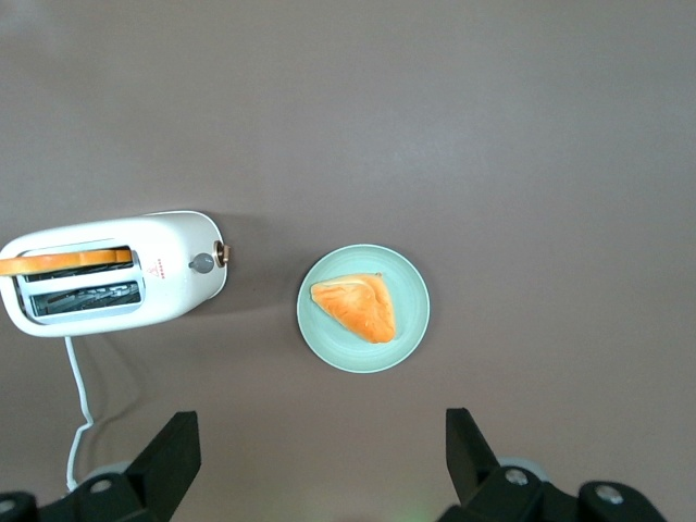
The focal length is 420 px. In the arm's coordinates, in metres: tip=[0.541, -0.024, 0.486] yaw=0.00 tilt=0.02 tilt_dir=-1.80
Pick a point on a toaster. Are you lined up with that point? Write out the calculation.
Toaster: pixel (110, 273)
Spot straight below the gripper: (348, 251)
Offset right in the picture ~ -0.276 m
Offset up in the picture ~ -0.002 m
Picture right, in the arm's axes = (cos(yaw), sin(yaw)) = (cos(0.00), sin(0.00)) = (1.000, 0.000)
Picture up, in the arm's axes = (-sin(yaw), cos(yaw)) = (0.000, 1.000)
Move = offset right * picture right + offset up * picture up = -0.276 * (1.000, 0.000) + (-0.002) * (0.000, 1.000) = (-0.276, -0.002) m
Target = tip + move = (0.541, -0.024) + (-0.276, -0.002) = (0.265, -0.026) m
Length of the move = sqrt((-0.276)**2 + (-0.002)**2) = 0.276 m
Lined up (within 0.02 m)? 0.276 >= 0.02, so no
